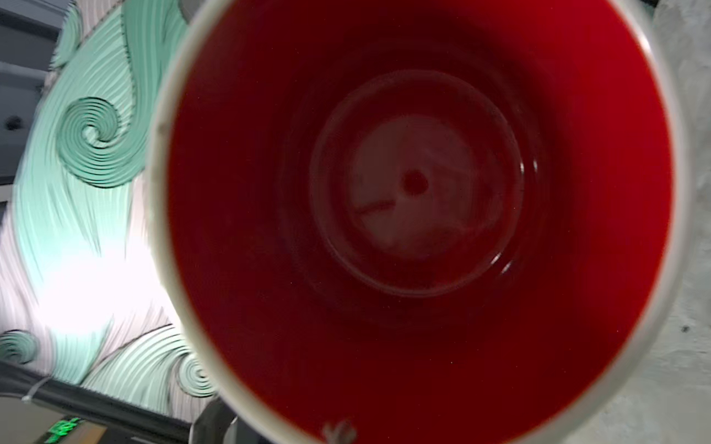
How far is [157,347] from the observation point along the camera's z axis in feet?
2.577

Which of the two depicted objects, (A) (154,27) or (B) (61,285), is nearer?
(A) (154,27)

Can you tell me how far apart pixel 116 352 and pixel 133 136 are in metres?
0.375

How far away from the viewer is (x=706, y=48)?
1.339 feet

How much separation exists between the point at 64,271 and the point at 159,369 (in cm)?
23.7

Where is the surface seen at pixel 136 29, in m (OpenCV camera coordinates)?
(-0.372, -0.316, 0.676)

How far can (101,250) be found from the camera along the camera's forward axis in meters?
0.759

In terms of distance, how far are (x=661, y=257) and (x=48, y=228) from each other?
91.3cm

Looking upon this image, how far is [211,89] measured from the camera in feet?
0.220

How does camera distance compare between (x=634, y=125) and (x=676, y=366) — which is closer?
(x=634, y=125)

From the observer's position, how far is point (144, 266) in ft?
2.488

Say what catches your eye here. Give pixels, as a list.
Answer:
- mug (411, 180)

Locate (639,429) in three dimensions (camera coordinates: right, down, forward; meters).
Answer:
(0.304, 0.208, 0.383)

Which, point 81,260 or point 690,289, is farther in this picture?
point 81,260

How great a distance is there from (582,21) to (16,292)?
974 mm

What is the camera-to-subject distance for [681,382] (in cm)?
34.6

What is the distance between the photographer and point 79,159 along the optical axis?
2.391 feet

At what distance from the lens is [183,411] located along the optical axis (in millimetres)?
806
